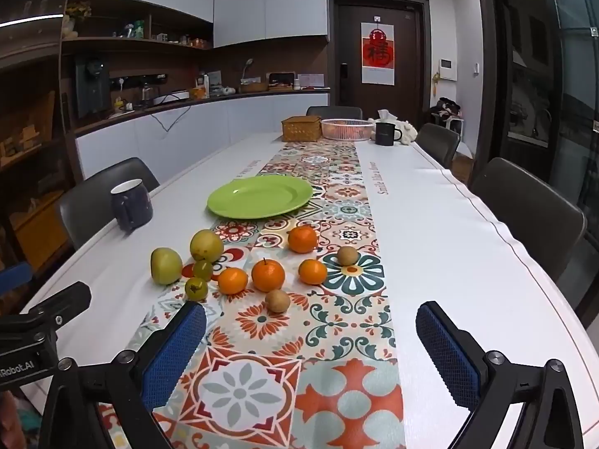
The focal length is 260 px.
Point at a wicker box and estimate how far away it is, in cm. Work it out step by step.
Position in the image: (299, 127)
Opposite edges: (282, 129), (321, 128)
Size in the image = √((321 − 282)² + (129 − 128)²) = 39 px
Physical size ≈ 16.9 cm
Distance = focal length × physical size ÷ size in the image = 260 × 16.9 ÷ 39 = 112.7 cm
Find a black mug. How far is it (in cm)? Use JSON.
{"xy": [131, 202], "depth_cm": 41.4}
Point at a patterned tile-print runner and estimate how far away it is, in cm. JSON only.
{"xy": [294, 394], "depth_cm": 18.4}
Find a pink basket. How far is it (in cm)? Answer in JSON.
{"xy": [333, 129], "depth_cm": 108.6}
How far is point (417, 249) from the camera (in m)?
0.369
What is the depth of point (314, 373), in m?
0.203
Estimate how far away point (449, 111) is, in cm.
184.7
